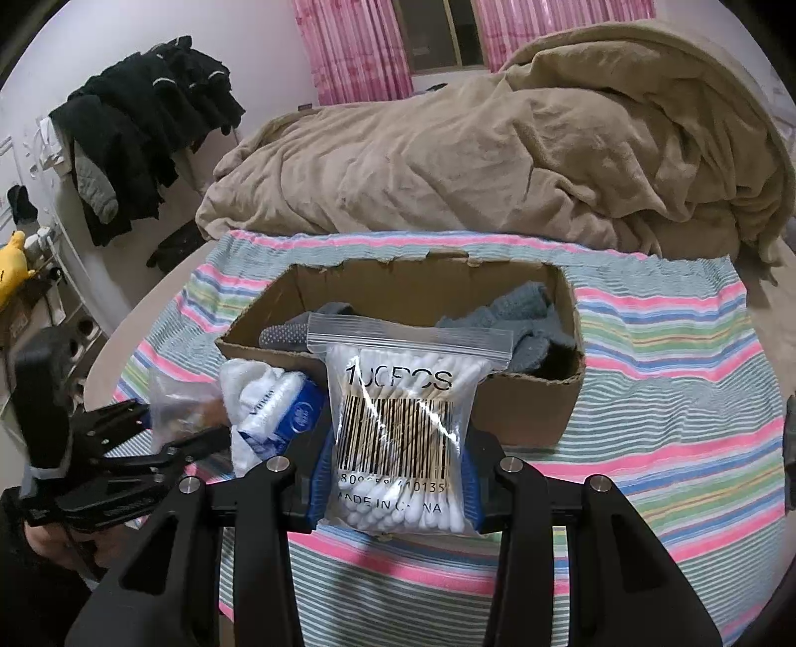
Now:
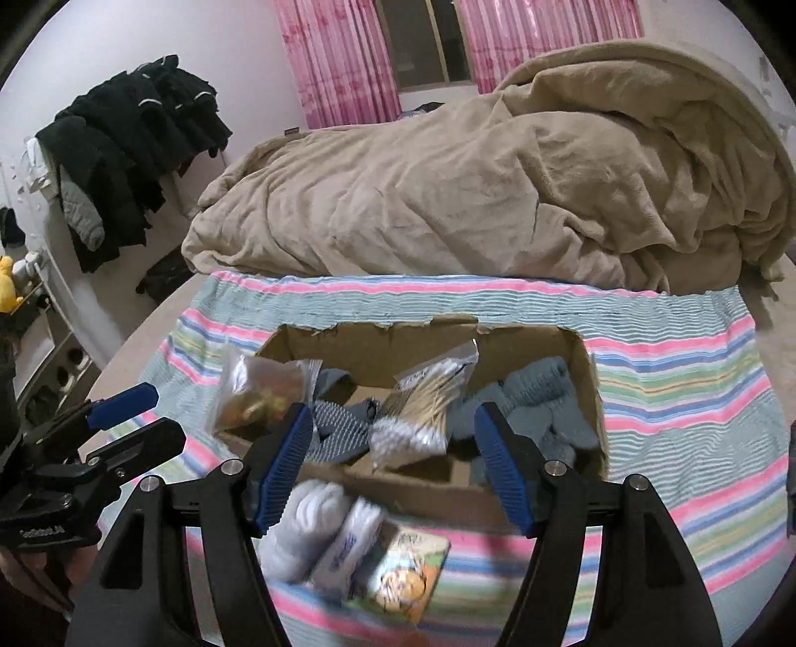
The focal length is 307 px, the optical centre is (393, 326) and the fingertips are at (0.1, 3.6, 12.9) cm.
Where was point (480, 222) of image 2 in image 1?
[478, 183]
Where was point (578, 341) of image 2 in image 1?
[560, 274]
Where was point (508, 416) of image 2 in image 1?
[492, 327]
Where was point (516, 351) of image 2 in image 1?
[503, 282]
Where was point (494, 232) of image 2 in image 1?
[490, 192]
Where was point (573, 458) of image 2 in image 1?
[548, 346]
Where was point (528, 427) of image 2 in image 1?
[509, 333]
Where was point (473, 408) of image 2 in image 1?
[463, 325]
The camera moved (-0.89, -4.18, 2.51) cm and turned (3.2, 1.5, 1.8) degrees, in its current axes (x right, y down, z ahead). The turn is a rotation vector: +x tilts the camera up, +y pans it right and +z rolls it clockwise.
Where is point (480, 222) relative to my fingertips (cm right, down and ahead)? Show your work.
In image 1: (478, 183)
Lens distortion: too large to triangulate
Estimated depth: about 32.0 cm
Right of the camera: about 9.7 cm
Down from the camera: about -11.6 cm
Offset = (right, down, depth) - fingertips = (9.7, -11.6, 32.0) - (0.1, 3.6, 12.9) = (9.6, -15.2, 19.1) cm
Between the fingers? no
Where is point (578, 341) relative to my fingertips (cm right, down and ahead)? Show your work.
In image 1: (560, 274)
Lens distortion: too large to triangulate
Estimated depth: about 18.4 cm
Right of the camera: about 12.7 cm
Down from the camera: about 1.1 cm
Offset = (right, down, depth) - fingertips = (12.7, 1.1, 18.4) - (0.1, 3.6, 12.9) = (12.6, -2.5, 5.5) cm
Between the fingers? no
